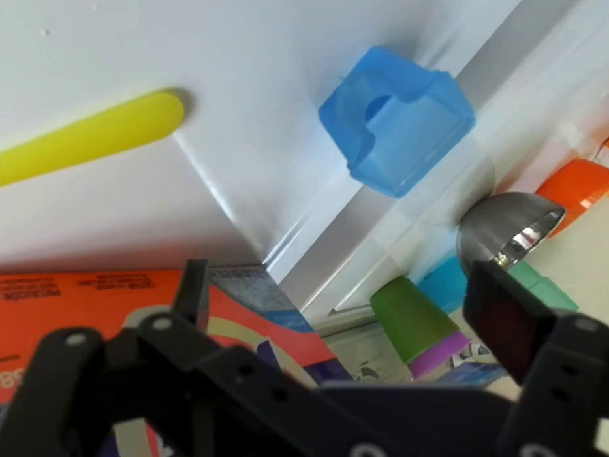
Query: Hey, how wide's the blue scoop (millimeters)? Leave out the unit.
Result: 58
